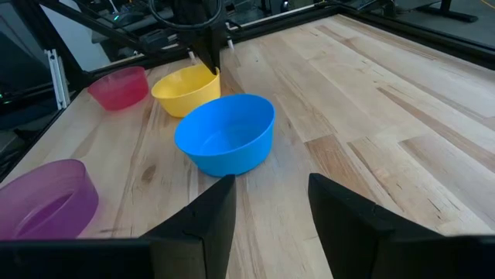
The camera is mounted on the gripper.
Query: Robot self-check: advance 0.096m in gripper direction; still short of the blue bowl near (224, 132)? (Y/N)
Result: Y
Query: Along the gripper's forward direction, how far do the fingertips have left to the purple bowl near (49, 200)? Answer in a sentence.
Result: Ignoring sideways offset, the purple bowl near (49, 200) is ahead of the fingertips along the tool axis by 17.4cm.
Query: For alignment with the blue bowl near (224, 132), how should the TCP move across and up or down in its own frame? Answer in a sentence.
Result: To center the blue bowl near (224, 132) on the tool axis, the gripper moves 4.9cm to the left and 5.8cm down.
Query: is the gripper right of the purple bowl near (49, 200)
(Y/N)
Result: Y
